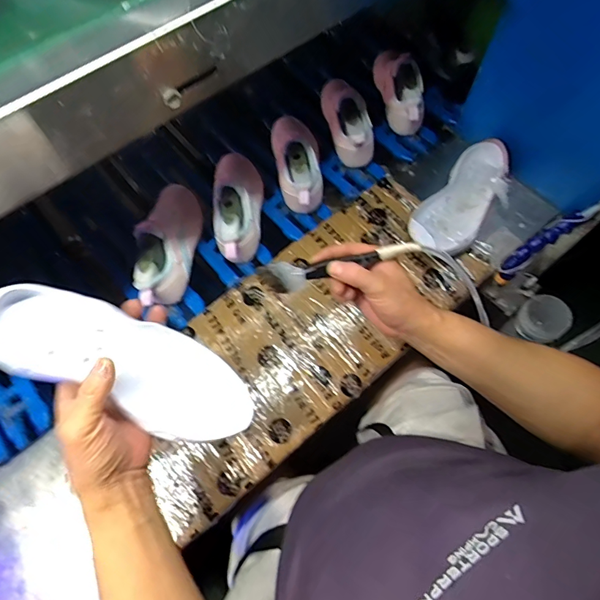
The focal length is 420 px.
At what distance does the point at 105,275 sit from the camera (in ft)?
2.602

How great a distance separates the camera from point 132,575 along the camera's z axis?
0.336 meters

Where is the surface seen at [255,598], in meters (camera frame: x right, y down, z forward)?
(-0.055, 0.362, 0.505)

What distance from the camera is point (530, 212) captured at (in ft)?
2.326

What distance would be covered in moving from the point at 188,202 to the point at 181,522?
497 mm

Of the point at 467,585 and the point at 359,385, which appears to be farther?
the point at 359,385

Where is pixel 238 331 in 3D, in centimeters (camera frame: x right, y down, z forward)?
(-9.1, 4.7, 61.7)

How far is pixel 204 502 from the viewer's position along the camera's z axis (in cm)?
52.9

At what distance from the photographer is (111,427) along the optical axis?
0.355 m

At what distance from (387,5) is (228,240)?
0.572 meters

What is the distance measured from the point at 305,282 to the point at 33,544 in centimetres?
47.1

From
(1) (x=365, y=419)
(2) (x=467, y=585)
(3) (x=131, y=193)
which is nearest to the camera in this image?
(2) (x=467, y=585)

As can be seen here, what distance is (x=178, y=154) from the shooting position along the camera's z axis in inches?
30.78

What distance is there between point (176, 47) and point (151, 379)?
292 millimetres

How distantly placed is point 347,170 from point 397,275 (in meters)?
0.397

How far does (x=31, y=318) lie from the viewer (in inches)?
13.84

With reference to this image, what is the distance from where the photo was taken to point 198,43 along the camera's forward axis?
36.1 centimetres

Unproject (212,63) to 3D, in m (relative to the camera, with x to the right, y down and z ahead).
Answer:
(-0.081, -0.219, 0.385)

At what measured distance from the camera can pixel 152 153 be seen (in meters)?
0.778

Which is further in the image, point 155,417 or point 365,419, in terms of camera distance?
point 365,419

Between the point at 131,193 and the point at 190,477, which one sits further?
the point at 131,193

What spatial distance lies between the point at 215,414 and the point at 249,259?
34.6 centimetres

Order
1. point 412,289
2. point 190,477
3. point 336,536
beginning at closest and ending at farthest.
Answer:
1. point 336,536
2. point 412,289
3. point 190,477
